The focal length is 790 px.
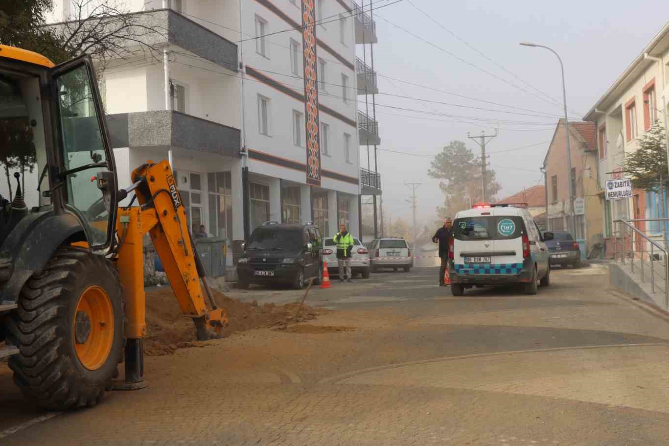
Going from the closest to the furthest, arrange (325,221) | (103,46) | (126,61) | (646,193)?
(103,46), (126,61), (646,193), (325,221)

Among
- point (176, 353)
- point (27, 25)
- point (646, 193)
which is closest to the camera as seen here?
point (176, 353)

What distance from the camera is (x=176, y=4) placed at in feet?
91.7

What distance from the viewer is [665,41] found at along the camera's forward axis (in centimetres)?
2599

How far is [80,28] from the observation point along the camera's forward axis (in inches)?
575

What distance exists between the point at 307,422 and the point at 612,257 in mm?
17117

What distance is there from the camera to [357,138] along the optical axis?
45116 millimetres

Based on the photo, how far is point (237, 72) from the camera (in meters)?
29.1

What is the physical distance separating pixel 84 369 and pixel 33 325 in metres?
0.69

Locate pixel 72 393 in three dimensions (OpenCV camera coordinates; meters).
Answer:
(-2.07, 1.35, 6.22)

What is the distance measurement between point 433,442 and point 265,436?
1.19 m

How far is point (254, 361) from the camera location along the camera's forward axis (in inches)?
364

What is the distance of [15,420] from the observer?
20.7ft

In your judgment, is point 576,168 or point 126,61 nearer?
point 126,61

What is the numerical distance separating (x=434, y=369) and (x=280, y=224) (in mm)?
16143

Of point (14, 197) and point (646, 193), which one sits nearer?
point (14, 197)

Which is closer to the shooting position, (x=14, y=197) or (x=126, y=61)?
(x=14, y=197)

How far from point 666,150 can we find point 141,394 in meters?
23.5

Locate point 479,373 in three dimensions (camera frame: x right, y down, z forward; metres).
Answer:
(1.51, 1.56, 8.21)

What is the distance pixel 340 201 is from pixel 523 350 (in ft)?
120

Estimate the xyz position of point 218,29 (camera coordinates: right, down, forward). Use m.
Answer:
(-4.36, -7.26, 29.46)

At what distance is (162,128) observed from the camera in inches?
951

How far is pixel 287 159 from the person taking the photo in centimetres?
3417
